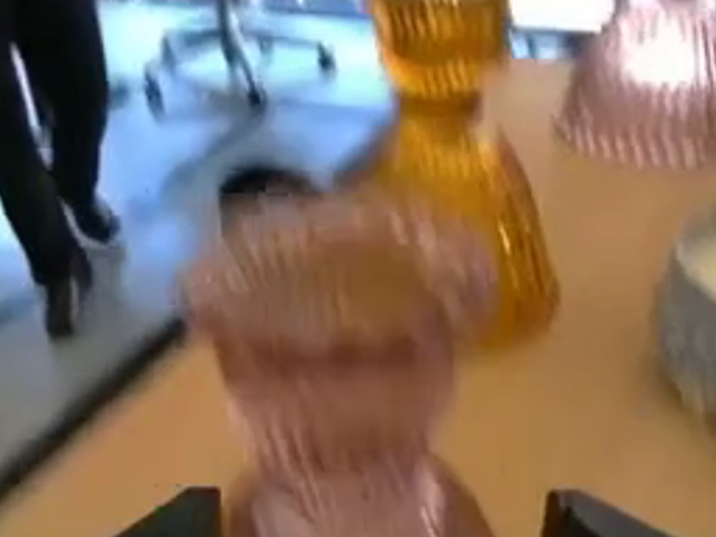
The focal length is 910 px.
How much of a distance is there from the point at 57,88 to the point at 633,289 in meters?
1.869

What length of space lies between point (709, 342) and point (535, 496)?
53 mm

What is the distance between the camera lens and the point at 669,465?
0.207 meters

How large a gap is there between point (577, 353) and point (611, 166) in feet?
0.394

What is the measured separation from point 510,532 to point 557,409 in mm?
45

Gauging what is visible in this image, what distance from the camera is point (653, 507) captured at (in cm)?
19.5

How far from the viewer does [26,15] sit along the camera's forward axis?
5.995ft

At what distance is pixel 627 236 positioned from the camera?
30.3 centimetres

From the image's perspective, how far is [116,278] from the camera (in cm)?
220.5

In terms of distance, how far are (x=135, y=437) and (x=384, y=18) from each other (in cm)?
12.2

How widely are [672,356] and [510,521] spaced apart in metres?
0.059

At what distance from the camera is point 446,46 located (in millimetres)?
231

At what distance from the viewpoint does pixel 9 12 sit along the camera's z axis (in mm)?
1806

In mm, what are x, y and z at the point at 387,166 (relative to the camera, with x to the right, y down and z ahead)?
(7, -27, 252)

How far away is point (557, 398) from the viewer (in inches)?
9.19

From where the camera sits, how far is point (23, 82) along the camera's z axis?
188.8cm

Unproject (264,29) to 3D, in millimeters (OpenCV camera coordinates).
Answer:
(-369, -909, 3594)

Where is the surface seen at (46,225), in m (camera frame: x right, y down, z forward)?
(-0.688, -0.093, 1.973)
